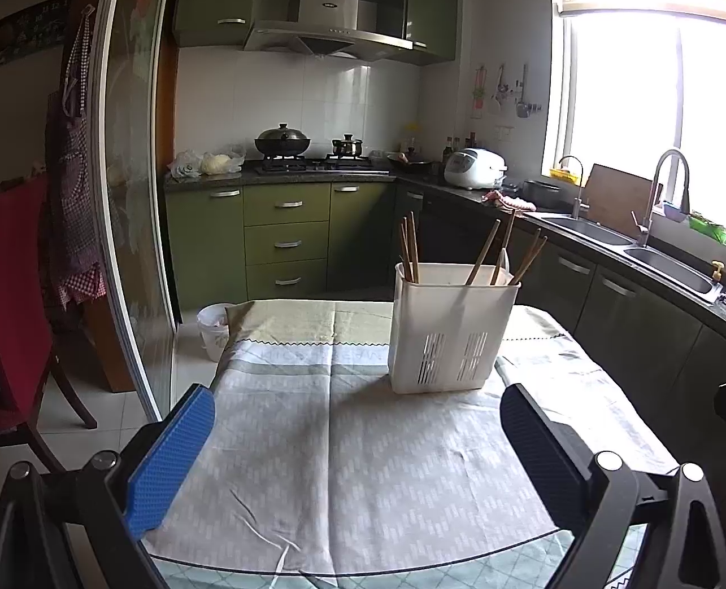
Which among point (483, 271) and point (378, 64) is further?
point (378, 64)

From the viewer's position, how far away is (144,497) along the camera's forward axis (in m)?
0.062

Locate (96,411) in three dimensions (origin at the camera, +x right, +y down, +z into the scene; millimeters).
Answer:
(-1143, 508, 1108)

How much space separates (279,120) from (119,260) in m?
1.632

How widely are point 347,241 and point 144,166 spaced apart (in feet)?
3.909

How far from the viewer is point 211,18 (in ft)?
4.129

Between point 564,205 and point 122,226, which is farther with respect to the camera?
point 564,205

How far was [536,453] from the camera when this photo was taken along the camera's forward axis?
0.275 feet

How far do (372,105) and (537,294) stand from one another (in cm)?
180.2

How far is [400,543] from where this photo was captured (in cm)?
24.9

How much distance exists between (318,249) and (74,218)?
133.6 cm

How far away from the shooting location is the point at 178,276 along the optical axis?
168.0 centimetres

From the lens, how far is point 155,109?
1.139m

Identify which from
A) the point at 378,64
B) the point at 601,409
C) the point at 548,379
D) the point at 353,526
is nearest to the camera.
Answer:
the point at 353,526

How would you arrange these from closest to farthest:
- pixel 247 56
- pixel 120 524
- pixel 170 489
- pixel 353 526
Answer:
pixel 120 524 → pixel 170 489 → pixel 353 526 → pixel 247 56

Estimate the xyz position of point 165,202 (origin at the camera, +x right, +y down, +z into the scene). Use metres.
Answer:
(-1.012, -0.473, 1.534)

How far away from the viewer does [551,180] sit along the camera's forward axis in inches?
62.59

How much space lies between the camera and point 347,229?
77.43 inches

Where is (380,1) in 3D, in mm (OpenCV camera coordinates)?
(135, -2052, 1790)

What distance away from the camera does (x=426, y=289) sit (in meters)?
0.366

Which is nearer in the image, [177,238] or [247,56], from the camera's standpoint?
[177,238]

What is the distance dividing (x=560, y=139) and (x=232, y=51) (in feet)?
6.655

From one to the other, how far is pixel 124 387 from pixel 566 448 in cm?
166.8
